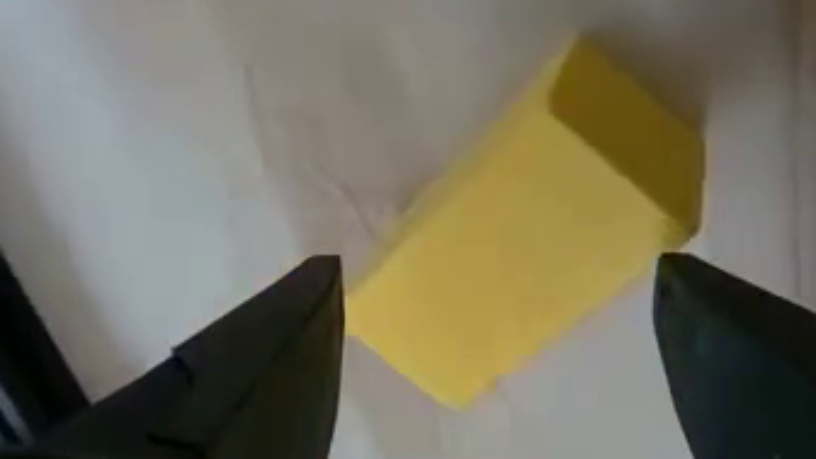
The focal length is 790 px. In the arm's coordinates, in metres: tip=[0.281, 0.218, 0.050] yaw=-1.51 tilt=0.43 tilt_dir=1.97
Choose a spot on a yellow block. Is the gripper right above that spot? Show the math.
Yellow block: at (550, 219)
Going straight down, the gripper lands at: (522, 252)
Error right in the picture ≈ 0.003 m
Error up in the picture ≈ 0.007 m
Picture right, in the arm's axes = (cos(yaw), sin(yaw)) = (cos(-1.51), sin(-1.51)) = (0.061, -0.998)
Picture up, in the arm's axes = (-sin(yaw), cos(yaw)) = (0.998, 0.061)
Move = error right × picture right + error up × picture up = 0.003 × (0.061, -0.998) + 0.007 × (0.998, 0.061) = (0.007, -0.003) m
Target = tip + move = (0.281, 0.218) + (0.007, -0.003) = (0.288, 0.215) m
Length of the move = √(0.007² + (-0.003)²) = 0.008 m
Lined up (within 0.02 m)? 0.008 < 0.02, so yes
